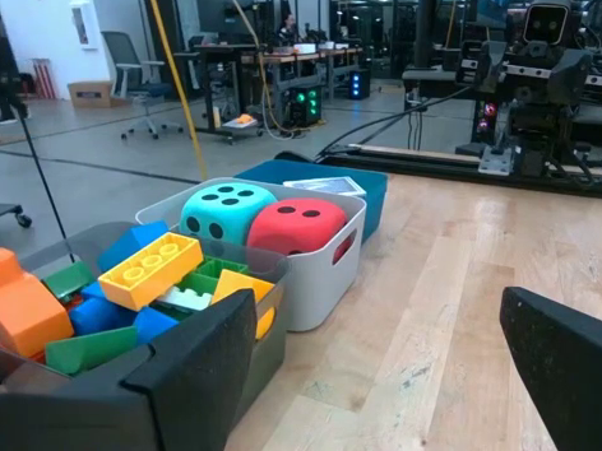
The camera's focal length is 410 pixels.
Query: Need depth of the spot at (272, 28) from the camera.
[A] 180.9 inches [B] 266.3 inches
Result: [A]
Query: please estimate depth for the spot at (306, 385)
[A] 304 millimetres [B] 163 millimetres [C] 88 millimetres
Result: [A]
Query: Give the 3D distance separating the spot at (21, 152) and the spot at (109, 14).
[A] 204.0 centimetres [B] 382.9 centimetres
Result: [A]
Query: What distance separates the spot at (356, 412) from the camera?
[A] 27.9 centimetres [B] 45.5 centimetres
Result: [A]
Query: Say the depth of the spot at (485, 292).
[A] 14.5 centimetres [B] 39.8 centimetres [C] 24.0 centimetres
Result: [B]
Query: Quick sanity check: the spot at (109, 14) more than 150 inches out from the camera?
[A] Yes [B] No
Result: [A]
